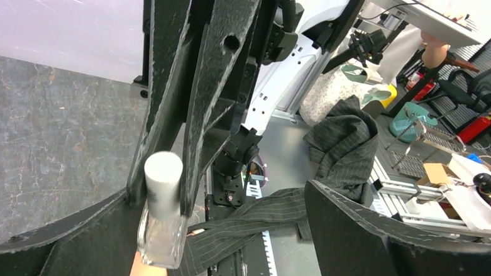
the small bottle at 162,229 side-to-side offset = left: 3.0 cm
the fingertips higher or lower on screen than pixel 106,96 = lower
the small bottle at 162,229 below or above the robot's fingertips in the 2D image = below
